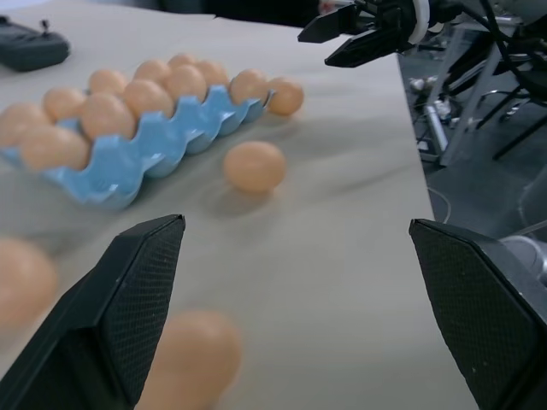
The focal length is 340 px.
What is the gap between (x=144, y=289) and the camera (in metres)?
0.072

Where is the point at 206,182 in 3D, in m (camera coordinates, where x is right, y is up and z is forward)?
(-0.053, 0.020, 0.274)

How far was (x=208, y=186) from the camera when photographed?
0.886 ft

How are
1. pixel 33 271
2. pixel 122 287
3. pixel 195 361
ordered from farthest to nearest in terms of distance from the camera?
pixel 33 271 > pixel 195 361 > pixel 122 287

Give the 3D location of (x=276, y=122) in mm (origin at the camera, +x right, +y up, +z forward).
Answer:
(5, 92, 369)

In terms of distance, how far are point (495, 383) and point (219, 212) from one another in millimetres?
202

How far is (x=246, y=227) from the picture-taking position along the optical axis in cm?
23.6

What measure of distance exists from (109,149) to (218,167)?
8.8cm

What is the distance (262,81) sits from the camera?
1.152 ft

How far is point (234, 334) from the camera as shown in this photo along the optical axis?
0.478ft

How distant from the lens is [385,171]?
0.306 m

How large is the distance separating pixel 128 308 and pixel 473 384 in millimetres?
73

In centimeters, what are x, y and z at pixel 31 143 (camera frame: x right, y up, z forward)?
(-15.8, 4.2, 21.9)

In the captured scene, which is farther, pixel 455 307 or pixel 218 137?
pixel 218 137

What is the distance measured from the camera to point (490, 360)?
0.066 m

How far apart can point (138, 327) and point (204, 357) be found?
68 millimetres

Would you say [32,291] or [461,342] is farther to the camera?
[32,291]

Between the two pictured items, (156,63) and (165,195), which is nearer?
(165,195)

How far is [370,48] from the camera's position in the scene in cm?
32.9

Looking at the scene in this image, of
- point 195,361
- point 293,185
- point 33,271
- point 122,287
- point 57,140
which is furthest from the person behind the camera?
point 293,185

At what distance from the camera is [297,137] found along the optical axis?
34.8cm

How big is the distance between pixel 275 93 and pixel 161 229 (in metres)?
0.284
